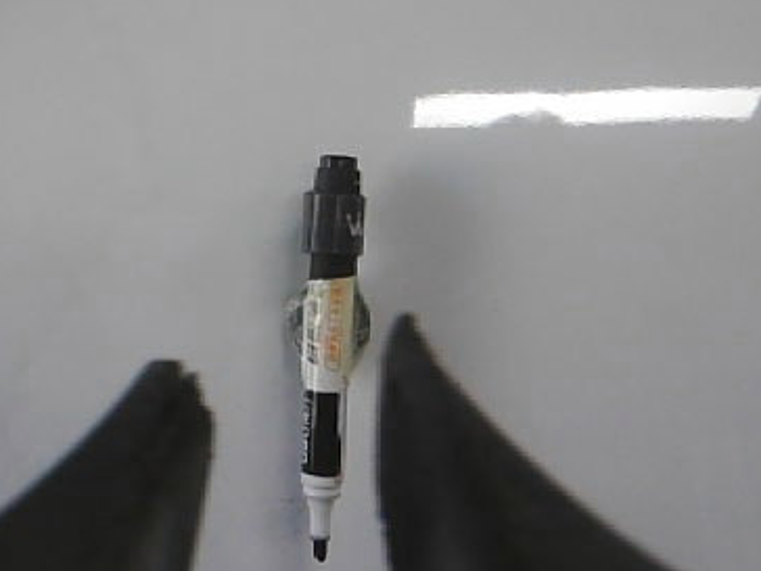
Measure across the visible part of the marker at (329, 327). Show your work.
True size ≈ 14.4 cm
Opposite edges: (323, 559), (335, 156)
Size in the image = √((335 - 323)² + (559 - 156)²) = 403 px
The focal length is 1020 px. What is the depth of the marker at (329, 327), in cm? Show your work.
Distance = focal length × true size / size in the image = 1020 × 14.4 / 403 = 36.4 cm
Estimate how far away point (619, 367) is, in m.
0.37
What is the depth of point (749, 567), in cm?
36.7
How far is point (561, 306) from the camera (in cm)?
36.9
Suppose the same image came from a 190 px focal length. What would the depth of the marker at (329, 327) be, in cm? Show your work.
Distance = focal length × true size / size in the image = 190 × 14.4 / 403 = 6.8 cm
